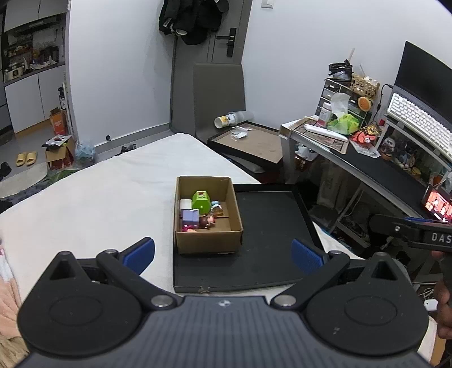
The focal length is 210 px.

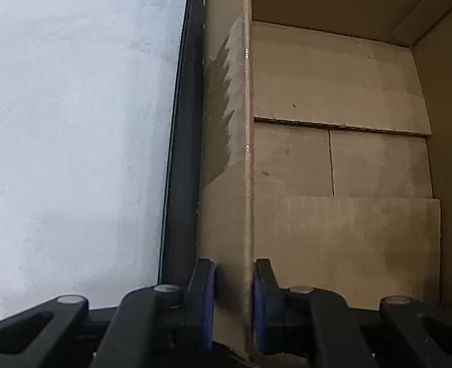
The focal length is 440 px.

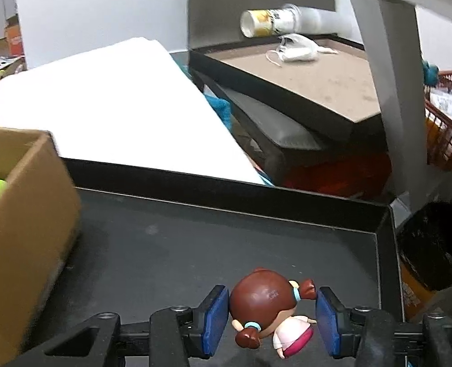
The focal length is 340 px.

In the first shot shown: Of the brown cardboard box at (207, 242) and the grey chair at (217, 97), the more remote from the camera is the grey chair.
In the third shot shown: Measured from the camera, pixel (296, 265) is 23.6 cm away.
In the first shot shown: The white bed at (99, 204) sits 56.9 cm from the camera.
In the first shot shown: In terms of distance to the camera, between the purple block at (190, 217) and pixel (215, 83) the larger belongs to pixel (215, 83).
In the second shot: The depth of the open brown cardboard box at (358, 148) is 24.1 cm.
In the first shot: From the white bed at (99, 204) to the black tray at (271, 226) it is 52.7 cm.
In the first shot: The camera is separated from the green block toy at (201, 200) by 55.7 cm.
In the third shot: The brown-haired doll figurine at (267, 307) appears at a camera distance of 11.9 cm.
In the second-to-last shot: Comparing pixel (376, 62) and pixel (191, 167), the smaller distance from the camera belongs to pixel (191, 167).
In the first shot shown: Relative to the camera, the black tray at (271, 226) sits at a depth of 59.4 cm.
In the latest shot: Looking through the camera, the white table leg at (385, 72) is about 26.7 cm away.
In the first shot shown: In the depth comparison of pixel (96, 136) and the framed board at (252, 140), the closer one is the framed board at (252, 140).
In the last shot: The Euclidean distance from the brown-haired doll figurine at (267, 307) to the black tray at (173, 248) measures 14.0 cm.
